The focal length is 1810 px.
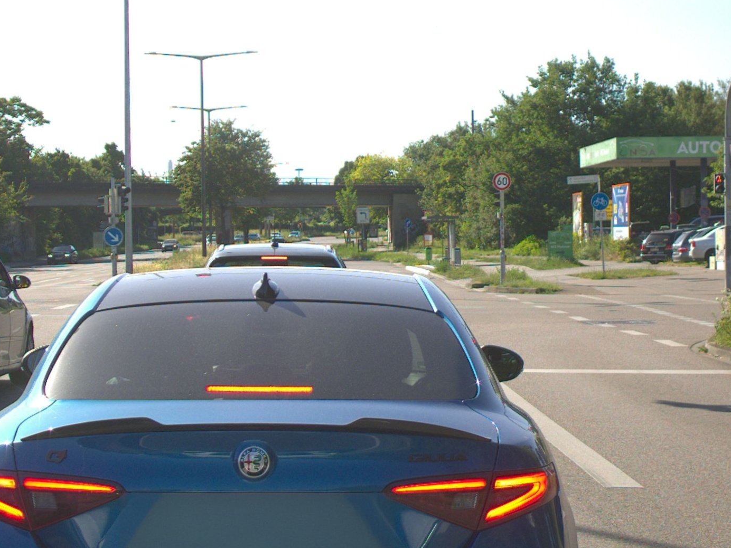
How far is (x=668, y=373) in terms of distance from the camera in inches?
825

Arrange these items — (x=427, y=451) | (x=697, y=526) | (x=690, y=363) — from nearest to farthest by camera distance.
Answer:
1. (x=427, y=451)
2. (x=697, y=526)
3. (x=690, y=363)

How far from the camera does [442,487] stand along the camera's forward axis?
15.0 ft

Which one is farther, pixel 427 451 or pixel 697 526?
pixel 697 526

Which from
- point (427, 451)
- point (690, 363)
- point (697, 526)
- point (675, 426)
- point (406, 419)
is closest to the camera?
point (427, 451)

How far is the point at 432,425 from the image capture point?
4.92m

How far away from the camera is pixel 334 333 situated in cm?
517

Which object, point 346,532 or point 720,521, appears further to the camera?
point 720,521

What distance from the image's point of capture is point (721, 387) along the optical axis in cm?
1939

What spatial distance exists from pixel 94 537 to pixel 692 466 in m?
8.48

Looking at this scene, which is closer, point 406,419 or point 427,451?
point 427,451

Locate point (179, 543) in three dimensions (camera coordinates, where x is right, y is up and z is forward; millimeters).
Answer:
(-476, -687, 4635)

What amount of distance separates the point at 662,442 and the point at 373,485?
32.1ft

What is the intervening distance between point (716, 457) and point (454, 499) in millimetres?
8914

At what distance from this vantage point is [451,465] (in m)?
4.66

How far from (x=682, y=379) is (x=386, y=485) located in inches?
628

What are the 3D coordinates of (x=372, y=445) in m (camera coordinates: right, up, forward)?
(0.02, -0.43, 4.56)

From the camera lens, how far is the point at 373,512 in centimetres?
459

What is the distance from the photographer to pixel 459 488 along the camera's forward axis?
4.67 metres

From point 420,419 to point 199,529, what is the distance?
2.56 feet

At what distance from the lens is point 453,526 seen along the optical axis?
15.0 ft

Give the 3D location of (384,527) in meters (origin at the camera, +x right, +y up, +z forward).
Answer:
(0.05, -0.65, 4.66)

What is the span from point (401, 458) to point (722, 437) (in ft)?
33.8
